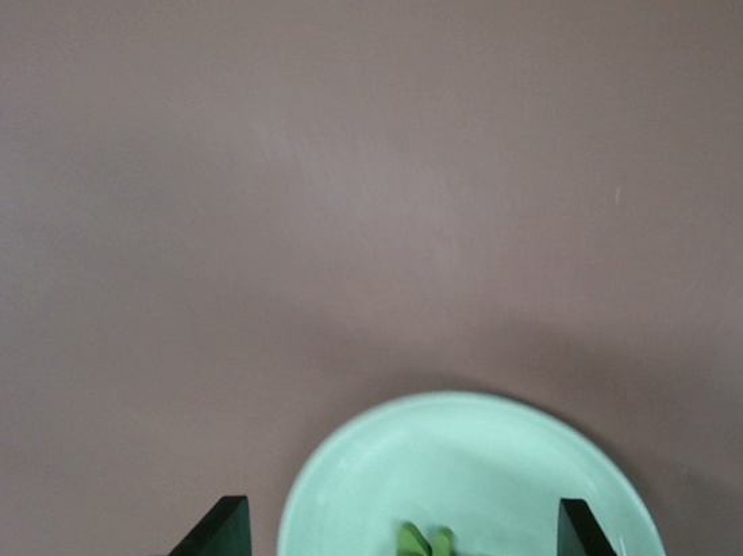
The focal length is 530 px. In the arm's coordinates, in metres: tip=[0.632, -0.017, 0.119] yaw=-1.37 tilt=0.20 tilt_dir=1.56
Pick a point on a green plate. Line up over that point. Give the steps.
Green plate: pixel (478, 464)
Spot straight below the gripper: (459, 436)
Gap right in the image ≈ 0.009 m
Gap up in the image ≈ -0.015 m
Image right, in the arm's axes = (cos(yaw), sin(yaw)) = (cos(-1.37), sin(-1.37)) = (0.199, -0.980)
Image up, in the arm's axes = (-sin(yaw), cos(yaw)) = (0.980, 0.199)
Move = gap right · image right + gap up · image up = 0.009 · (0.199, -0.980) + (-0.015) · (0.980, 0.199) = (-0.013, -0.012) m
New position = tip + move = (0.632, -0.017) + (-0.013, -0.012) = (0.619, -0.029) m
Length of the move = √((-0.013)² + (-0.012)²) = 0.018 m
Lined up before moving (within 0.02 m)? 0.018 < 0.02, so yes
